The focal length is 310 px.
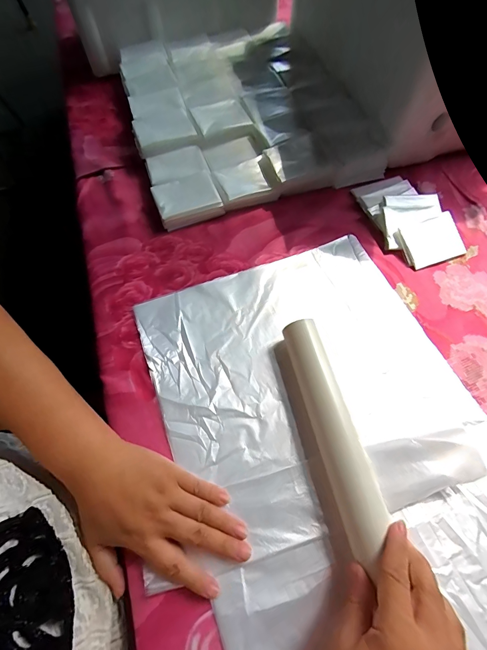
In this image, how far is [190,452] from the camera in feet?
1.005

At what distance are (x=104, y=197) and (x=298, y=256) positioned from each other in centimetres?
30.2

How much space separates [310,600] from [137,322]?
311 mm

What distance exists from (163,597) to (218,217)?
0.418 metres

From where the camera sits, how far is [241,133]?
18.67 inches

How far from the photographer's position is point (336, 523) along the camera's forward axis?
0.277 m

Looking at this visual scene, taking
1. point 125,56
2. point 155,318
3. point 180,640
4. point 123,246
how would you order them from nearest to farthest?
point 180,640 → point 155,318 → point 123,246 → point 125,56

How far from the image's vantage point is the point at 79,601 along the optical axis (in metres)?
0.249

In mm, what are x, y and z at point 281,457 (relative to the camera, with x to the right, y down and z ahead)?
(37, 128, 303)

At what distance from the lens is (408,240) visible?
1.337 feet

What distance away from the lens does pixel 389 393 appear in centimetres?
33.3

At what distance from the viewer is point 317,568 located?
0.263 m

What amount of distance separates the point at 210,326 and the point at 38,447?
19.7 cm

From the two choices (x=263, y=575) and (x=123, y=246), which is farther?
(x=123, y=246)

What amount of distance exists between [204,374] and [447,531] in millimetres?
264

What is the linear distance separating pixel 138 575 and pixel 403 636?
0.198 metres

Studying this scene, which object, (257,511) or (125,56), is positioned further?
(125,56)

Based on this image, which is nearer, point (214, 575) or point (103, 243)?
point (214, 575)

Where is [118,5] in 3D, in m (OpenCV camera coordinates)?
(-0.166, -0.424, 0.416)

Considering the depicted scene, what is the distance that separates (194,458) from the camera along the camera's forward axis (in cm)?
30.4

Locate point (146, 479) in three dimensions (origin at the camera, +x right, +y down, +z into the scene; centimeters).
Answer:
(-8.3, 13.2, 27.0)

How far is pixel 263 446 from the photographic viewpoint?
0.307 meters

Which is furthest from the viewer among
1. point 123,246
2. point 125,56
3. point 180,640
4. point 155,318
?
point 125,56
